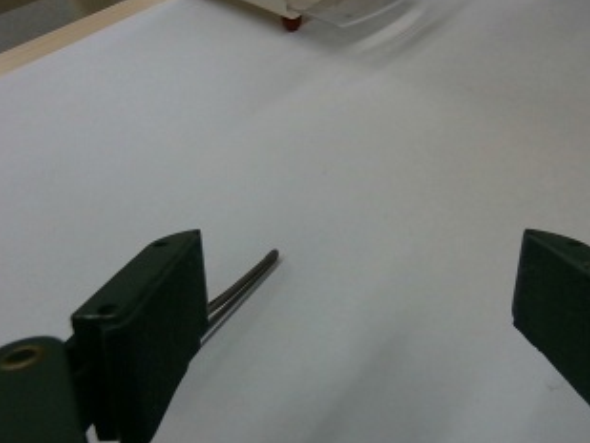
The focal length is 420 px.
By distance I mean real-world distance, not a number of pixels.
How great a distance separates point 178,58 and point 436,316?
292 mm

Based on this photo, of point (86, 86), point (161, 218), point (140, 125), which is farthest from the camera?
point (86, 86)

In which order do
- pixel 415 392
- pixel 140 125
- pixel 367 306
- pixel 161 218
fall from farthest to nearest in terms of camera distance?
pixel 140 125 → pixel 161 218 → pixel 367 306 → pixel 415 392

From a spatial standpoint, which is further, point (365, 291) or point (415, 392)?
point (365, 291)

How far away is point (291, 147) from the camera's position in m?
0.27

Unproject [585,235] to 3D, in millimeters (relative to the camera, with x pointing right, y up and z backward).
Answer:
(147, -7, -197)

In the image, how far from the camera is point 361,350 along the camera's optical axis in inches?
6.90

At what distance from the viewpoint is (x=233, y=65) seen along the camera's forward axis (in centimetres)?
33.6

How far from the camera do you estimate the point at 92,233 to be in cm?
23.8

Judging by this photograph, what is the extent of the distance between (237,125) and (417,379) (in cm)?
19.9

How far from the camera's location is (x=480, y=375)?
0.16 metres

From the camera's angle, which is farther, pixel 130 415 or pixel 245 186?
pixel 245 186

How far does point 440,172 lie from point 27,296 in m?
0.23

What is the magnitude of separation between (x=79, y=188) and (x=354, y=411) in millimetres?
208

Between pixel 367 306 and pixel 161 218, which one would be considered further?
pixel 161 218

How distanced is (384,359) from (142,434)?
0.12 m

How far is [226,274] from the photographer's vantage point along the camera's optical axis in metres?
0.21

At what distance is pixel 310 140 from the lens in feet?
0.88

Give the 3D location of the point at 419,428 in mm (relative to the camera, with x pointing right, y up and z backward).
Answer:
(47, -79, -153)

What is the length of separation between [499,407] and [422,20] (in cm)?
33.1

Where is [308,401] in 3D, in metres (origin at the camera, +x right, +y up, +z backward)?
(0.006, -0.072, -0.165)

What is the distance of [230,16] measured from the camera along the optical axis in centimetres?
39.2

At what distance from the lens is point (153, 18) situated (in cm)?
40.4
